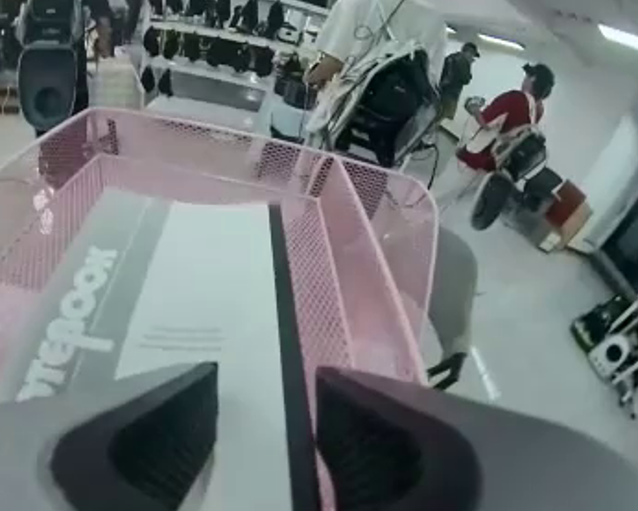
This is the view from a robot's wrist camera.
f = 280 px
how much deeper in the frame is the point at <472, 237> than the point at <249, 8>
(in feet) Roughly is fine. Digits only.
4
Seen from the camera, which is farther off, the point at <270, 190> or the point at <354, 211>?
point at <270, 190>
Report the depth value at the point at <205, 23>. (in feet) Roughly is fine. Digits only.
6
